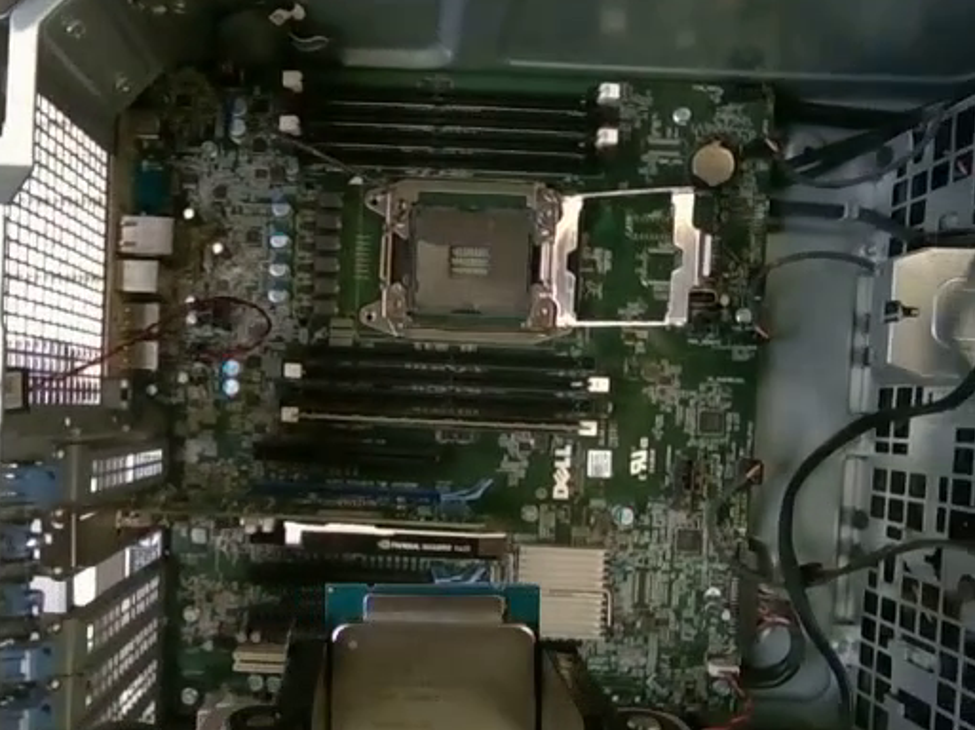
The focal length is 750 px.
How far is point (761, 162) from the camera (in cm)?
36.1
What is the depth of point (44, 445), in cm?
26.4
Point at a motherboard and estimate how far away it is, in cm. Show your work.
Pixel: (453, 305)
Opposite edges: (144, 392), (752, 398)
Size in the image = √((752 - 144)² + (398 - 392)²) = 608 px
Real size ≈ 29.5 cm
Distance = focal length × real size / size in the image = 750 × 29.5 / 608 = 36.4 cm
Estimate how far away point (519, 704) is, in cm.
15.7
